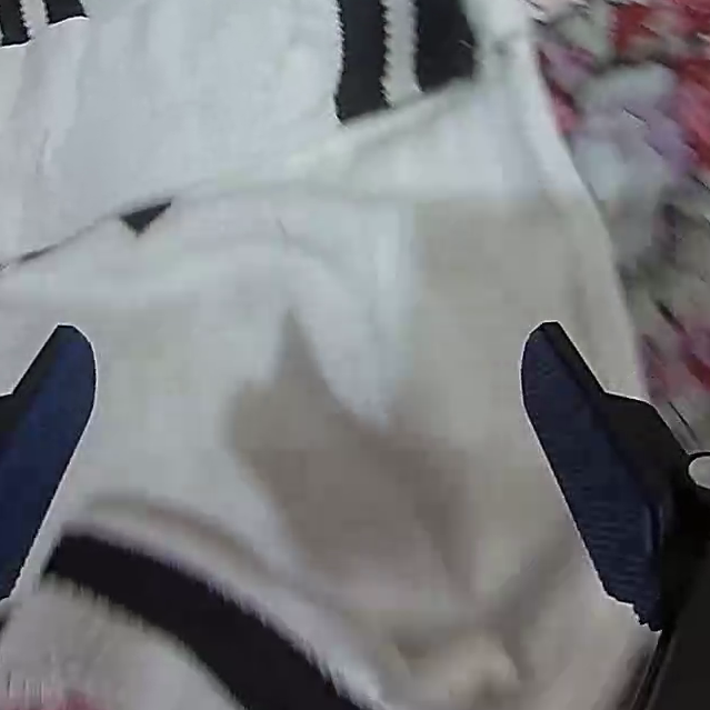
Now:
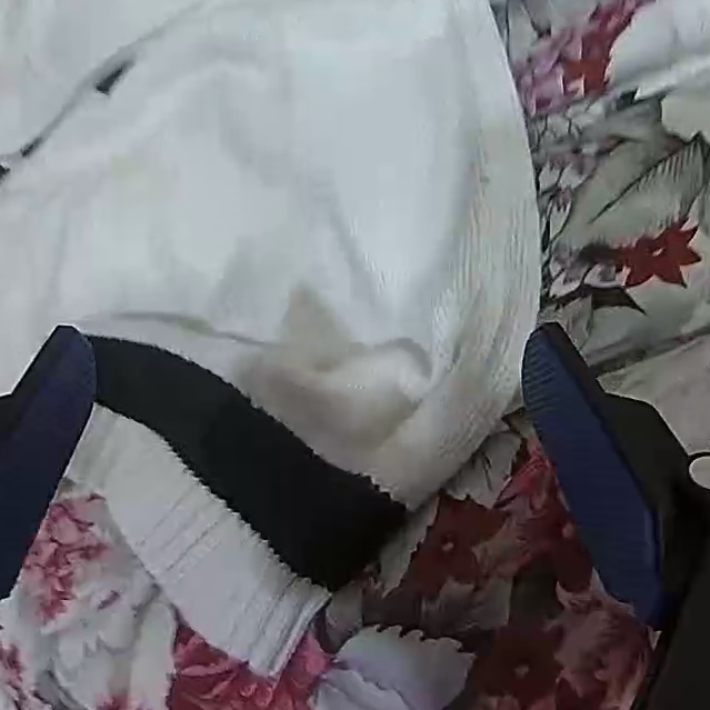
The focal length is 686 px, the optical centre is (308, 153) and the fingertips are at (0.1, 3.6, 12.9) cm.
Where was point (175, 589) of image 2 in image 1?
out of view
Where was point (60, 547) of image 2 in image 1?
out of view
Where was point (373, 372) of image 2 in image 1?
[460, 658]
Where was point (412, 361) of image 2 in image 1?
[507, 657]
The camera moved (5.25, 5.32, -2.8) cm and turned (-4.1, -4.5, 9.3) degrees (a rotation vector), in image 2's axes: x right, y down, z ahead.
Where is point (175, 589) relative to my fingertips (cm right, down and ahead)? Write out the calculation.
Same point in image 1: out of view, so can't triangulate
Depth by eye ≈ 16.2 cm
Right of the camera ≈ -3.8 cm
Down from the camera ≈ 12.3 cm
From the fingertips = (right, down, depth) - fingertips = (-3.8, 12.3, 16.2) - (0.1, 3.6, 12.9) = (-3.9, 8.7, 3.3) cm
Would closing now pinch that exact spot? no
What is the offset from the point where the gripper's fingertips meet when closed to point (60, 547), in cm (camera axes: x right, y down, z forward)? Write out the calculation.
Same point in image 1: out of view, so can't triangulate
Depth by eye ≈ 19.6 cm
Right of the camera ≈ -8.5 cm
Down from the camera ≈ 13.5 cm
From the fingertips = (right, down, depth) - fingertips = (-8.5, 13.5, 19.6) - (0.1, 3.6, 12.9) = (-8.6, 9.9, 6.7) cm
Would closing now pinch that exact spot? no
